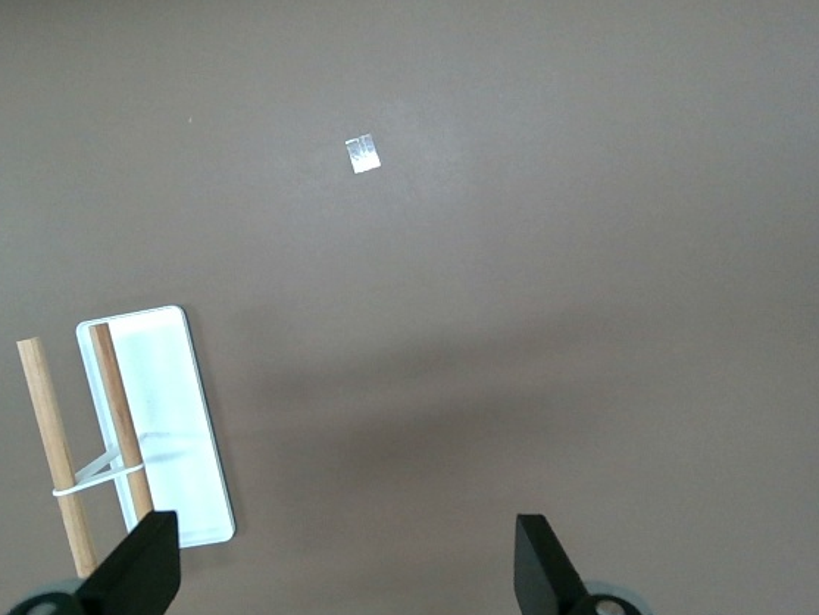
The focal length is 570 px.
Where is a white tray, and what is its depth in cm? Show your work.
Pixel: (150, 339)
Endpoints: (127, 314), (186, 546)
Size in the image = √((186 - 127)² + (546 - 314)²) = 239 px
True size ≈ 23.7 cm
Depth = focal length × true size / size in the image = 570 × 23.7 / 239 = 56.5 cm
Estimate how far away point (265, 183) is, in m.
0.519
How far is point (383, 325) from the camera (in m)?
0.531
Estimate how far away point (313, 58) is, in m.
0.503
